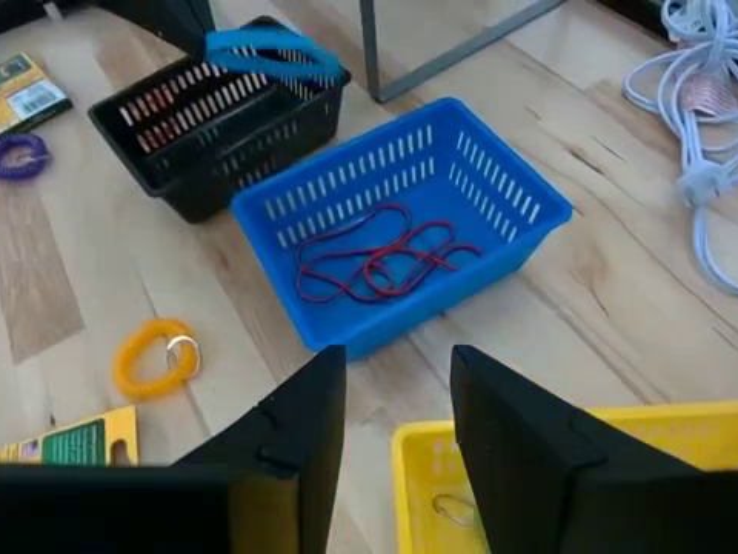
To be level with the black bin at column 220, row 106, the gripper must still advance 32.7 cm.
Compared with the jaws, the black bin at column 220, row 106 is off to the left.
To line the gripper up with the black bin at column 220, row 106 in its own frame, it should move 11.6 cm to the left and 4.5 cm up.
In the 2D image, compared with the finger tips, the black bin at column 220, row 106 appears higher.
